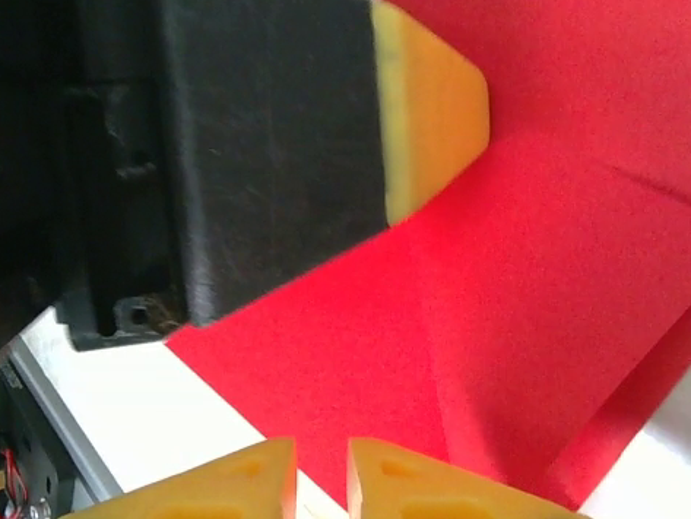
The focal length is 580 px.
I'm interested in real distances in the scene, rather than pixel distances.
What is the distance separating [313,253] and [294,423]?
3.89 inches

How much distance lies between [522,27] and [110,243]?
0.289 ft

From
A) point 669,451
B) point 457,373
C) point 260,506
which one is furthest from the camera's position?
point 457,373

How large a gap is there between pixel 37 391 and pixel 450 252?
0.290 meters

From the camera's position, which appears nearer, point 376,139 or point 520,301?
point 376,139

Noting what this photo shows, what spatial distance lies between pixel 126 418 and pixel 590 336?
0.208m

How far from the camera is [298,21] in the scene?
0.255 ft

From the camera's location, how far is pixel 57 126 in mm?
77

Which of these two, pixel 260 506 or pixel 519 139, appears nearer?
pixel 260 506

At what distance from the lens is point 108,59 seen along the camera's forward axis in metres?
0.076

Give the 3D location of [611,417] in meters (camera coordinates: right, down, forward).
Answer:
(0.050, 0.030, 0.110)

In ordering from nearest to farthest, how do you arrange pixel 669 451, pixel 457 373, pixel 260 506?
pixel 260 506 < pixel 669 451 < pixel 457 373

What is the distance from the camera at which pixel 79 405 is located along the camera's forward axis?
28.6 cm

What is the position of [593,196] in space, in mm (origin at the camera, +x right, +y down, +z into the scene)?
(46, -12, 109)

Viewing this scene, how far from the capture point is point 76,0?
73 mm

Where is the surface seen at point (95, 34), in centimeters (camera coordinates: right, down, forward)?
(-3.4, -3.0, 7.5)

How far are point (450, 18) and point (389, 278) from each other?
0.061 m

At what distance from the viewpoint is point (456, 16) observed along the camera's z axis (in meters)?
0.124

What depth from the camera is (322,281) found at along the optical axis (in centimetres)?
15.8

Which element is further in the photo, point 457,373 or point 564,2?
point 457,373

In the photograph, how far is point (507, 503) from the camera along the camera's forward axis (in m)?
0.069

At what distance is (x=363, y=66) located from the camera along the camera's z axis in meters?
0.083
